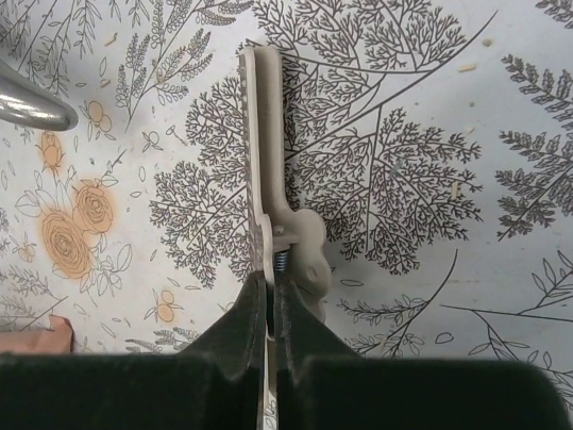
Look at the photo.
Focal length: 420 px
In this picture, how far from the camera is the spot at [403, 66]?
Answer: around 5.2in
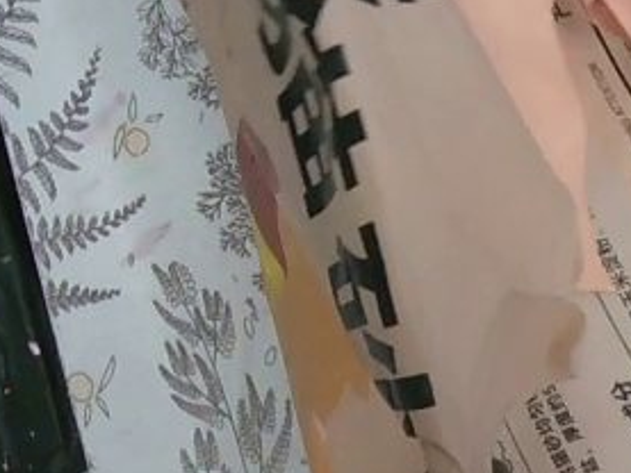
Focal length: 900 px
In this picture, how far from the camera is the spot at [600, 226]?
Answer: around 6.3in
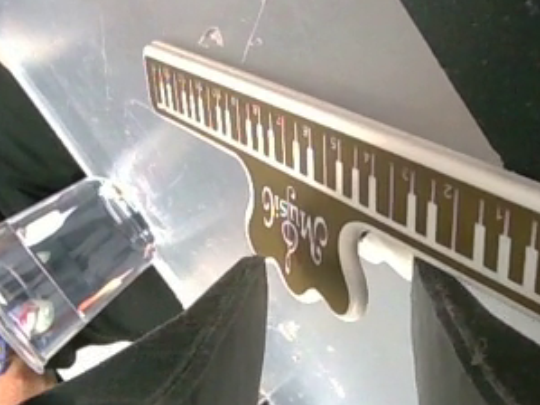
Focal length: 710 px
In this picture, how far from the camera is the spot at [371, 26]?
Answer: around 4.5in
